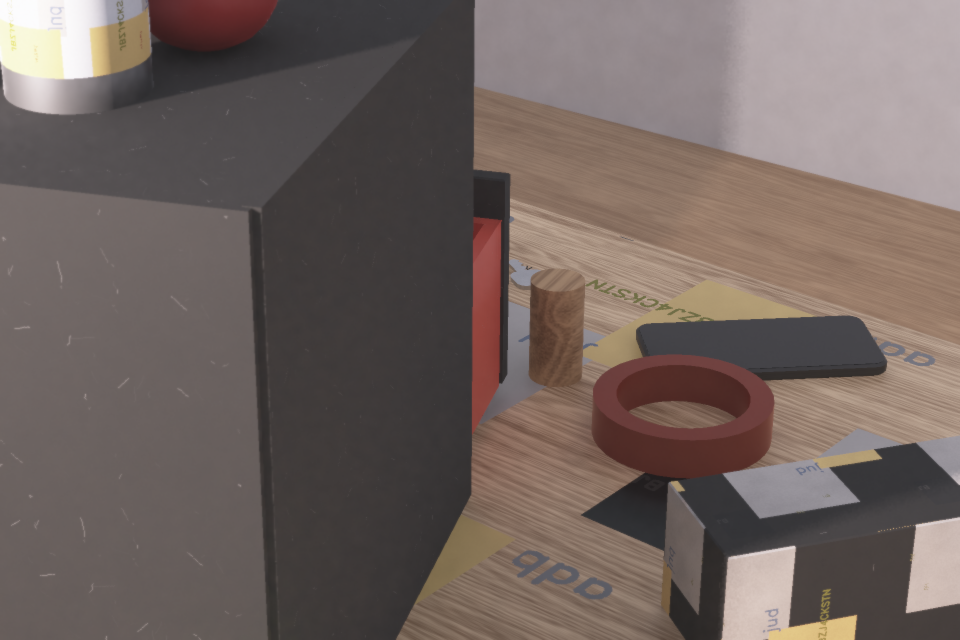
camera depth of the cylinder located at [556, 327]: 1.20m.
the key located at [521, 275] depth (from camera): 1.35m.
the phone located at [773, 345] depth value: 1.25m.
